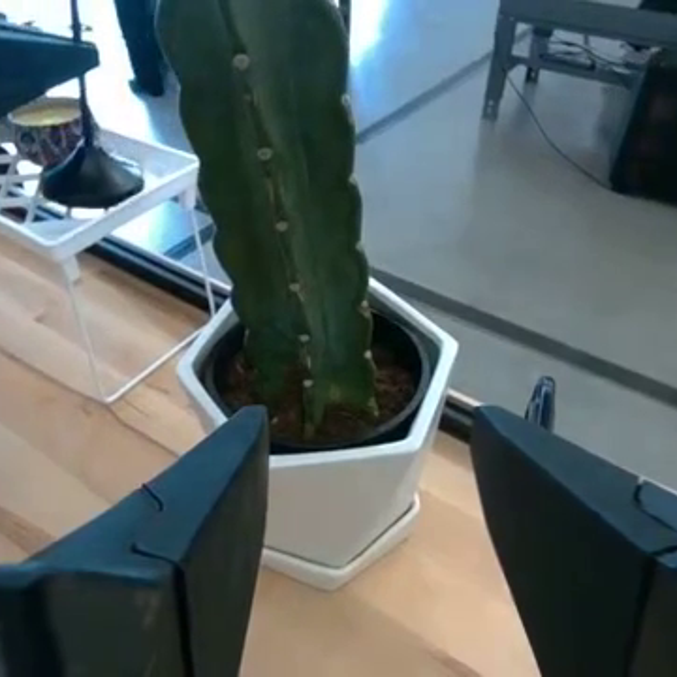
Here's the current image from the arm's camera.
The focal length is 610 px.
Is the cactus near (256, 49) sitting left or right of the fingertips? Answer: Left
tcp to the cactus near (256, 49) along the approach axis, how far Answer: 0.125 metres
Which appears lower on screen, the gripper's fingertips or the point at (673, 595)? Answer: The point at (673, 595)
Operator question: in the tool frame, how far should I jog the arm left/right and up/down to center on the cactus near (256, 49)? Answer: Left 0.034 metres, then up 0.073 metres
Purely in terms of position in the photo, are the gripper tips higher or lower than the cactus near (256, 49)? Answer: Lower
